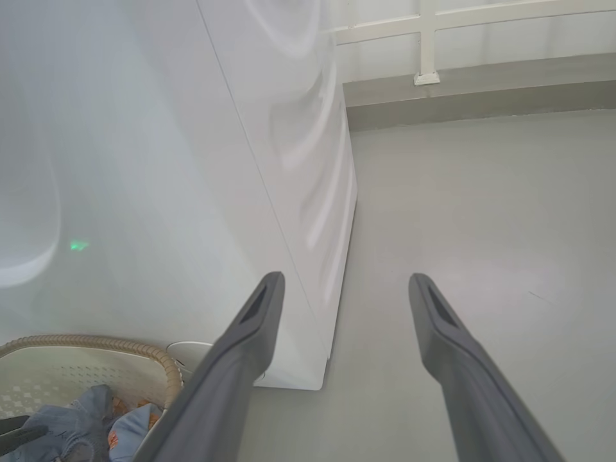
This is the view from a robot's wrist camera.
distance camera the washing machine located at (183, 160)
Looks like 6.8 inches.

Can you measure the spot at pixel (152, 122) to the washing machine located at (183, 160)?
Just about 0.8 inches.

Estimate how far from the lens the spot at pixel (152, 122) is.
I'd estimate 6.4 inches.

